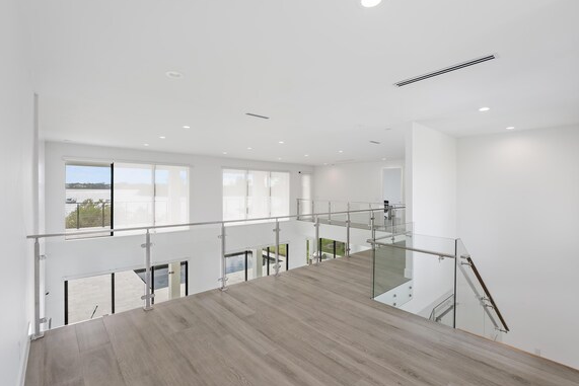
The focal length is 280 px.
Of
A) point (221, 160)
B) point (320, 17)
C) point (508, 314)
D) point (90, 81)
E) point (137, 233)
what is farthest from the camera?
point (221, 160)

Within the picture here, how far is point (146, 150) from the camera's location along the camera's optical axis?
844 centimetres

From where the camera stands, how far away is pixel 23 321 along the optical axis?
2.42m

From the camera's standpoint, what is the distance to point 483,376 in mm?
2323

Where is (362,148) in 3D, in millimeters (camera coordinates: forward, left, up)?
(8438, -2197, 1360)

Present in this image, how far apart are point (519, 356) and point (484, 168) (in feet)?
15.6

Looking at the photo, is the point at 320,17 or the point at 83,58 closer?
the point at 320,17

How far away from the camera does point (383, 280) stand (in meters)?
3.92

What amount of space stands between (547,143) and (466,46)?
15.5 ft

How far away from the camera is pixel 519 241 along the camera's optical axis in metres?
5.84

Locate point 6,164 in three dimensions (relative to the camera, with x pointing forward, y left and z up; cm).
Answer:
(162, 166, 17)

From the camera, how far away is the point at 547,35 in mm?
2217

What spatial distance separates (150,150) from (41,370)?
7070 millimetres

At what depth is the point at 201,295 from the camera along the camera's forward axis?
155 inches

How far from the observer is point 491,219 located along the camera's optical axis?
6173 mm

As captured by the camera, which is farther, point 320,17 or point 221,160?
point 221,160

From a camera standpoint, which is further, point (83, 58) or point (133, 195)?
point (133, 195)

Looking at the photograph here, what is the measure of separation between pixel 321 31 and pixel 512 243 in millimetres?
6233

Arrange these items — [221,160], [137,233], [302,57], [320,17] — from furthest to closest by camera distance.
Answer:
[221,160] > [137,233] > [302,57] > [320,17]

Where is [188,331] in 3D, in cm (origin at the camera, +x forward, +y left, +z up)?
(297, 107, -145)

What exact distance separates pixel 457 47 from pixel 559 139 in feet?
15.6

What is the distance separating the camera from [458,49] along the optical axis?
2.44 m

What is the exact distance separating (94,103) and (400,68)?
4100 mm
